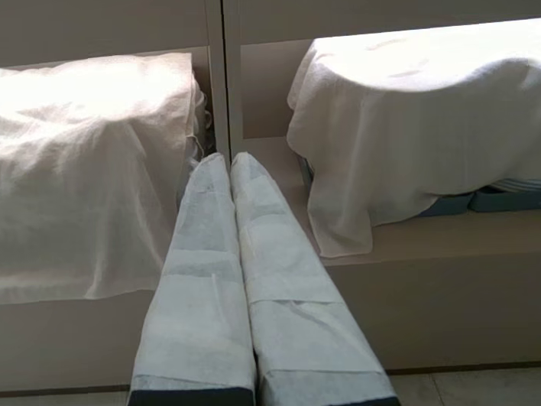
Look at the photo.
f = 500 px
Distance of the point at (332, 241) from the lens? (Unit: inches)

33.3 in

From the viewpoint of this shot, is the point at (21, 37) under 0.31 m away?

no

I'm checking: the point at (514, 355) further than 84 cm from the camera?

yes

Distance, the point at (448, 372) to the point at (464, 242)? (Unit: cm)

40.5 cm

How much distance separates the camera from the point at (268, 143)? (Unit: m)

1.040 m

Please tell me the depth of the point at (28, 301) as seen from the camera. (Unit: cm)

76.7 cm

